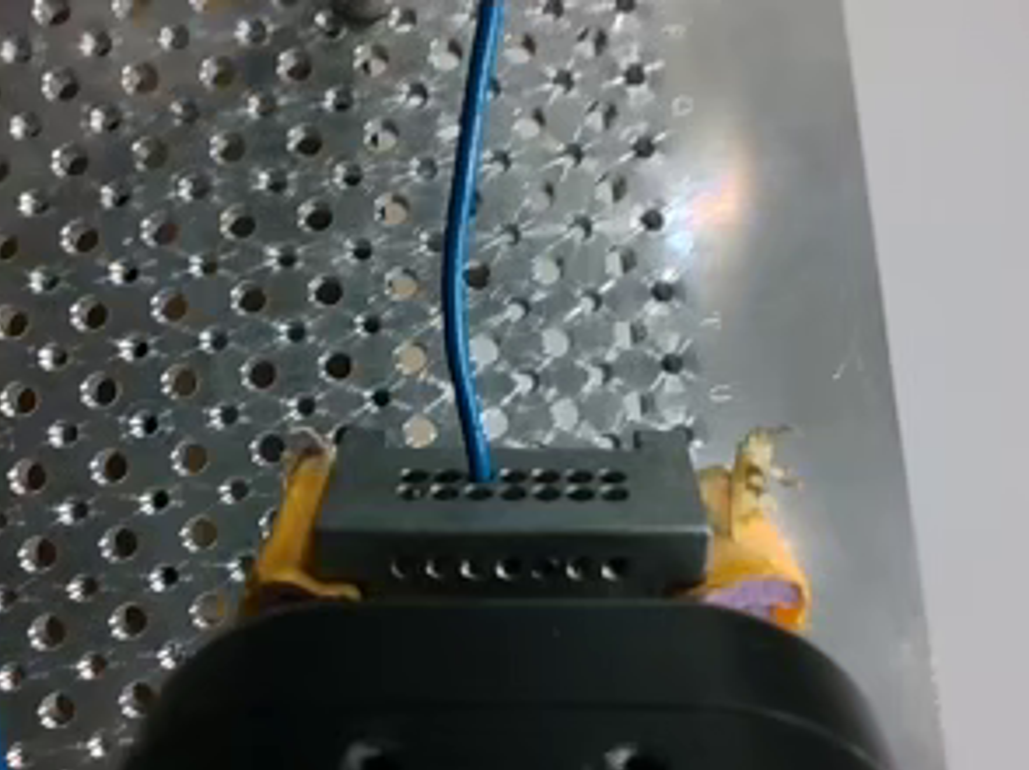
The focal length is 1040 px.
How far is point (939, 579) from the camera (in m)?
0.29
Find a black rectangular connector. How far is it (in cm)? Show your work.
Position in the image: (586, 519)
Edge pixels: (320, 514), (701, 514)
Apparent size = 701 - 320 = 381 px
Physical size ≈ 4.3 cm
Distance from the camera = focal length * physical size / apparent size = 1040 * 4.3 / 381 = 11.7 cm
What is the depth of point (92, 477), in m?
0.27
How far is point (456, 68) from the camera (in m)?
0.28
